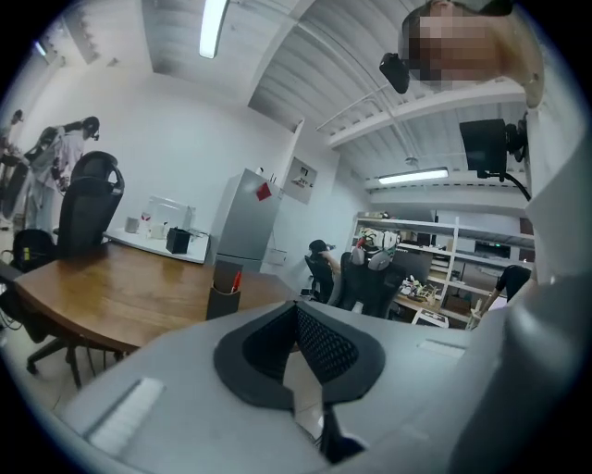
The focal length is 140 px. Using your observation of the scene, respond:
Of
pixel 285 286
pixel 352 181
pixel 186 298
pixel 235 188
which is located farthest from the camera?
pixel 352 181

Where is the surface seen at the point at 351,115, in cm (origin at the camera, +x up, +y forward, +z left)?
(180.5, 164.1, -83.7)

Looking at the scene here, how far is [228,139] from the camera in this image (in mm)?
1576

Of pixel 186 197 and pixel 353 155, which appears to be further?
pixel 353 155

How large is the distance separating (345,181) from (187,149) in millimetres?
2901

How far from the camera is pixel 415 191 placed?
8.584 feet

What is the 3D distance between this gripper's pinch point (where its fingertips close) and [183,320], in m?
0.370

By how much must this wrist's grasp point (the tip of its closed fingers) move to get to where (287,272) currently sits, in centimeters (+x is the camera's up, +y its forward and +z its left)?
(-54.6, 204.3, 13.9)

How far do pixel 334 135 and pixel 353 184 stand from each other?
127.8 centimetres

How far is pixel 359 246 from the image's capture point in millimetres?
959

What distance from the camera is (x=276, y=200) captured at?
1.513 meters

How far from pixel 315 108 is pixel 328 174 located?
112.0 cm

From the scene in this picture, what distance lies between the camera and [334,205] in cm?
273.4

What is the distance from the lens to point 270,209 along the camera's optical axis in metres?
1.492

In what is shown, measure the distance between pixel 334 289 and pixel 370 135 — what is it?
8.013ft

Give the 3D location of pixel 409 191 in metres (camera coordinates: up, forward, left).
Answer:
(1.054, 2.743, -2.748)

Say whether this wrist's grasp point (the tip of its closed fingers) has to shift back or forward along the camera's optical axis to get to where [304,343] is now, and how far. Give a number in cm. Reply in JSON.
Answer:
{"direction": "back", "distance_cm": 2.3}

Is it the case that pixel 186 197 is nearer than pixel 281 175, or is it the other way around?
pixel 186 197

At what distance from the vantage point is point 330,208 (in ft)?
8.788

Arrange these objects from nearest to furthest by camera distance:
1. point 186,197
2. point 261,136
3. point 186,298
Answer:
point 186,298
point 186,197
point 261,136

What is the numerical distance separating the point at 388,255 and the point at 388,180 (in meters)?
2.079

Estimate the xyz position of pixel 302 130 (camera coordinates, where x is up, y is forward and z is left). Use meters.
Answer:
(1.727, 1.984, -0.122)

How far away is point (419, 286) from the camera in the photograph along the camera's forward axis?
4.925 feet

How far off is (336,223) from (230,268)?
2.673 m

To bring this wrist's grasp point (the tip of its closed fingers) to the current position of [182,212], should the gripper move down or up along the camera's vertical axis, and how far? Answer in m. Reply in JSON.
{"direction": "up", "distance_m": 0.215}

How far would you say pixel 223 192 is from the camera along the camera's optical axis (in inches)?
65.25

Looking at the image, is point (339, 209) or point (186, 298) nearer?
point (186, 298)
